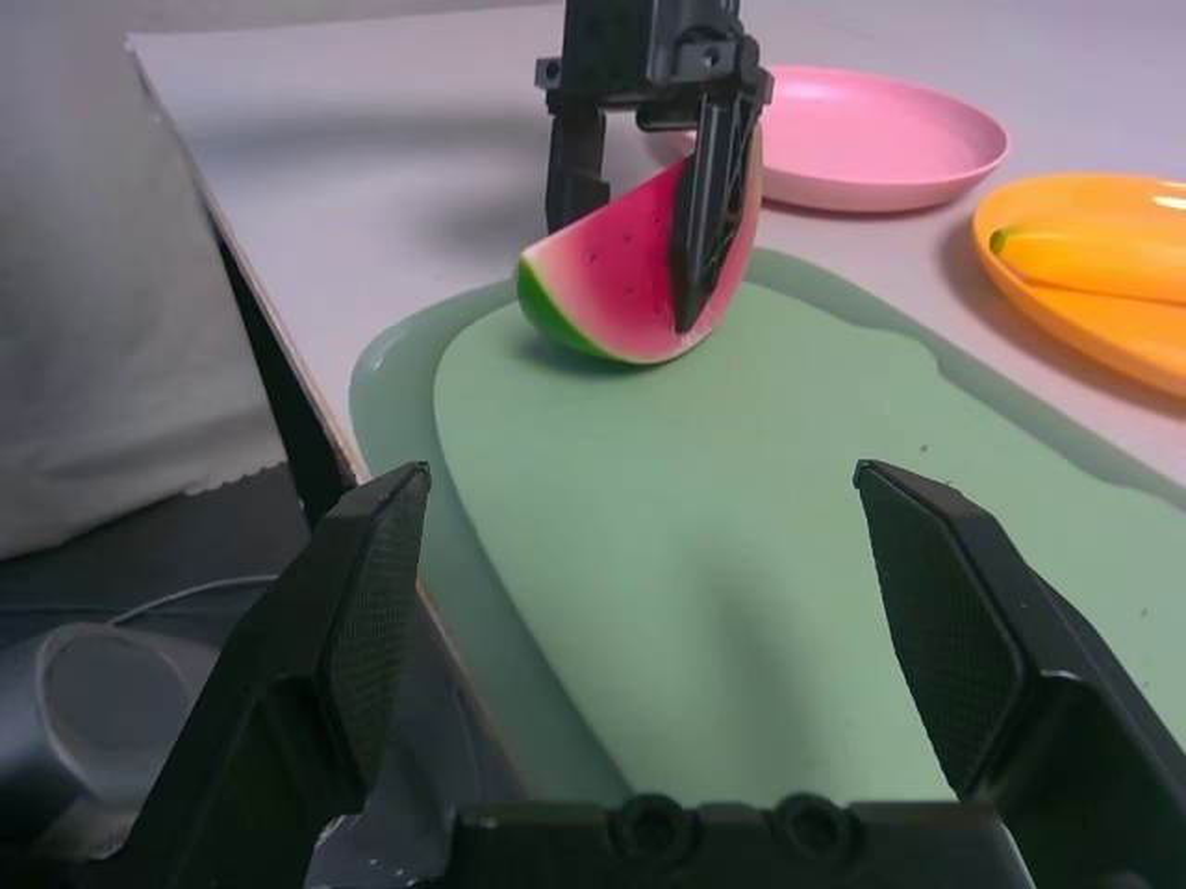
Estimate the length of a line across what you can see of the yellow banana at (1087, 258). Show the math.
Physical size ~ 2.9 cm
Opposite edges: (1087, 217), (1087, 291)
Size in pixels = 291 - 217 = 74 px
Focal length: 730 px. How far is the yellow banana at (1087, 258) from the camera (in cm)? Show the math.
Distance = focal length * physical size / size in pixels = 730 * 2.9 / 74 = 28.6 cm
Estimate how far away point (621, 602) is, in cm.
18.1
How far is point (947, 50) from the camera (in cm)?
55.3
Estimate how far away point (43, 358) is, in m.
0.884
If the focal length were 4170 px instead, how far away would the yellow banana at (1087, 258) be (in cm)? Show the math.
Distance = focal length * physical size / size in pixels = 4170 * 2.9 / 74 = 163.4 cm
